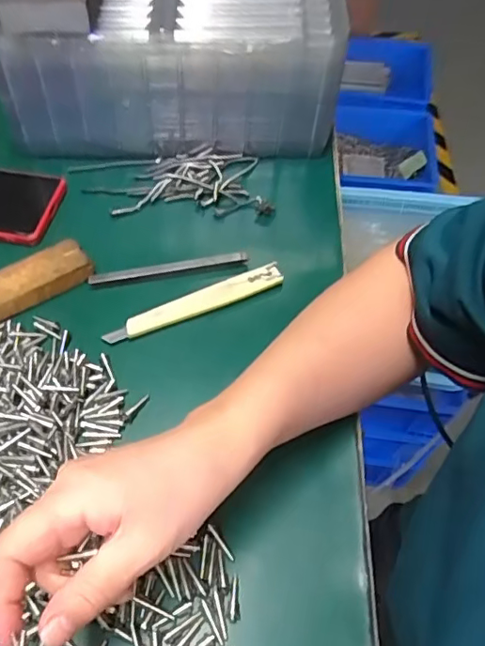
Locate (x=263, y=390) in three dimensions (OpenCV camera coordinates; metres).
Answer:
(0.010, 0.037, 0.294)

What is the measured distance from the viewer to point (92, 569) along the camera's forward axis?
0.735 ft

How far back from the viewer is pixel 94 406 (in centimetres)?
35.5

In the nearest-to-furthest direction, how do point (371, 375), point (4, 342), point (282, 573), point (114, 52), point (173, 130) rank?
1. point (282, 573)
2. point (371, 375)
3. point (4, 342)
4. point (114, 52)
5. point (173, 130)

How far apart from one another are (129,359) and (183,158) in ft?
0.690

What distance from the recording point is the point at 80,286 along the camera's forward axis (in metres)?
0.424

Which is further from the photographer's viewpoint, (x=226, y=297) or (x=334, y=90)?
(x=334, y=90)

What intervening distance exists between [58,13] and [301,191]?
0.771 feet

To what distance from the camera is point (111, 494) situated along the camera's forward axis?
230 millimetres

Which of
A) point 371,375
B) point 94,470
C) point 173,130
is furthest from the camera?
point 173,130

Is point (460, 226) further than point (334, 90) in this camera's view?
No

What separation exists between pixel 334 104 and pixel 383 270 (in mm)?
203

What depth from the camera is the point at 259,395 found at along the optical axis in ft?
0.955

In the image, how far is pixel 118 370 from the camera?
394 millimetres

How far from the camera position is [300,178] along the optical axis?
1.719 feet

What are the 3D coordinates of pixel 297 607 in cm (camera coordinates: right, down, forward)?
(3.0, 15.7, 29.1)

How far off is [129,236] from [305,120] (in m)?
0.194

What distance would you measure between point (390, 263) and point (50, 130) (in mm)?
310

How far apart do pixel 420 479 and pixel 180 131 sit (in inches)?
33.87

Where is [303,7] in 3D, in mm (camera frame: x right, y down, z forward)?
(43, -240, 481)

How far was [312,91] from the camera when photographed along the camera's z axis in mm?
483

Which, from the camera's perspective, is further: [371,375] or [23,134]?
[23,134]

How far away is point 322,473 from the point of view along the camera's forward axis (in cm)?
34.3
